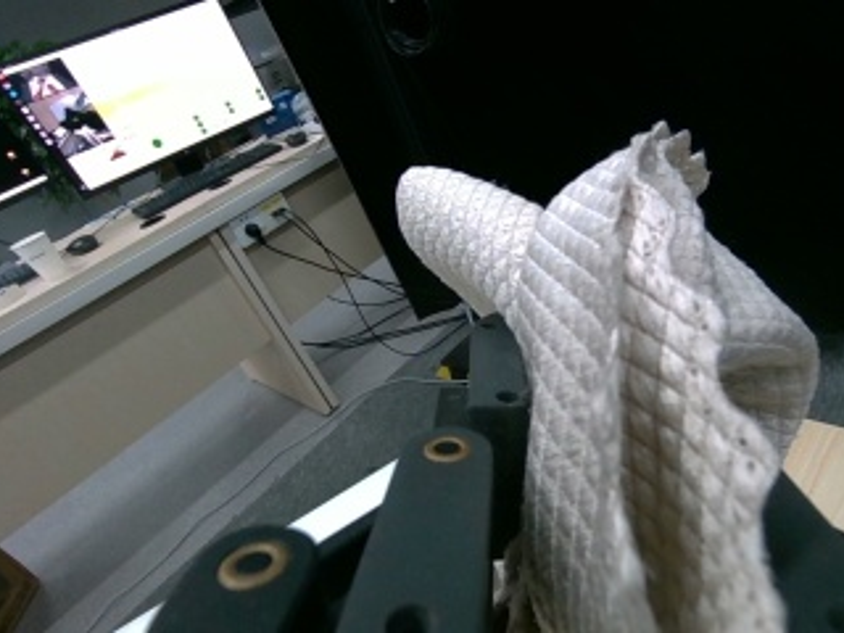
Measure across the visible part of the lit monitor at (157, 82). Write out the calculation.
Actual span ≈ 62.1 cm
Edge pixels: (27, 137), (241, 47)
Span in pixels = sqrt((241 - 27)^2 + (137 - 47)^2) = 232 px
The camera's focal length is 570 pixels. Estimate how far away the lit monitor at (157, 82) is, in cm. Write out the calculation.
Depth = focal length * actual span / span in pixels = 570 * 62.1 / 232 = 152.6 cm
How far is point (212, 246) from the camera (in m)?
1.497
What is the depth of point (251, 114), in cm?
181.6
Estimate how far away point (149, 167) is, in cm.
168.7
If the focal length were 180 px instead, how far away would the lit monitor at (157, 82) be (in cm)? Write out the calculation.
Depth = focal length * actual span / span in pixels = 180 * 62.1 / 232 = 48.2 cm
